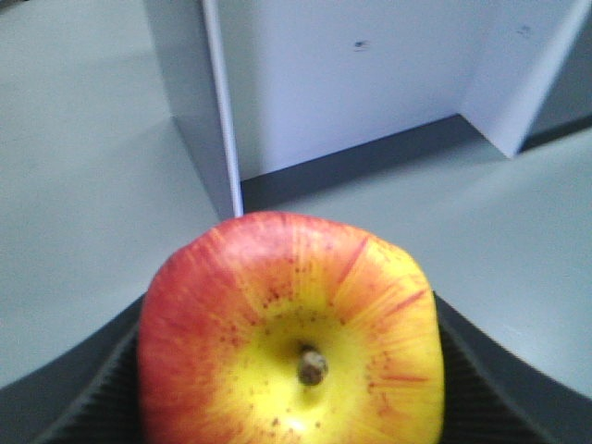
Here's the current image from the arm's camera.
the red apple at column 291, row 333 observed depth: 8.9 cm
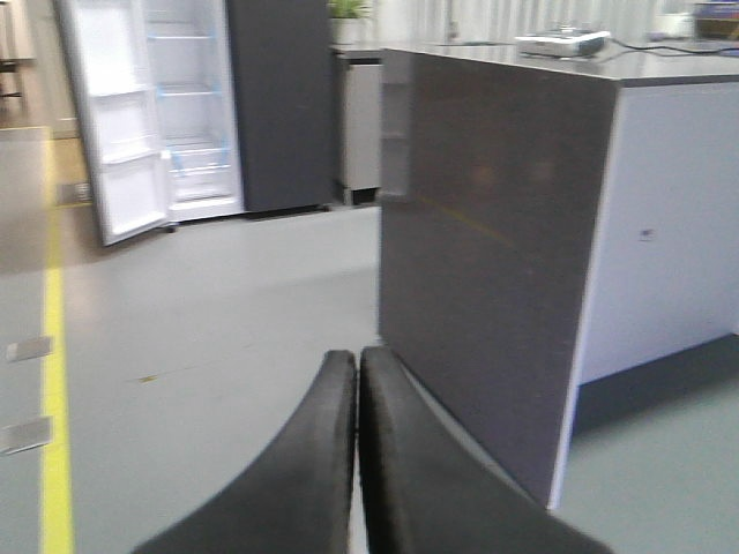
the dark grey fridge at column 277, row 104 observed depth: 275.7 cm
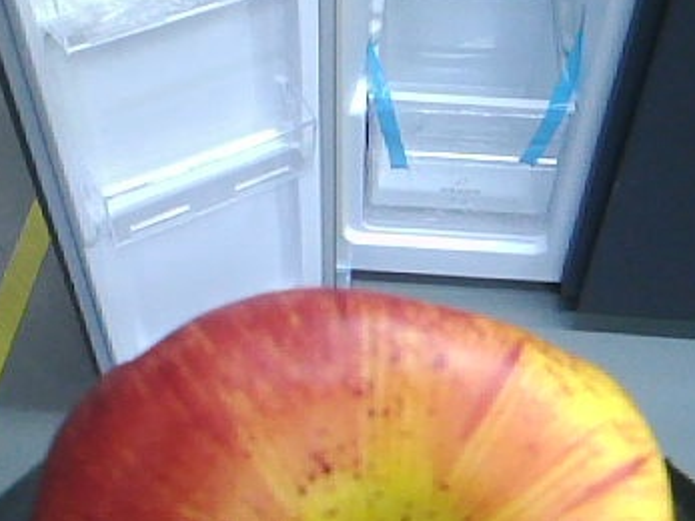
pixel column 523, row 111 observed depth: 139.0 cm
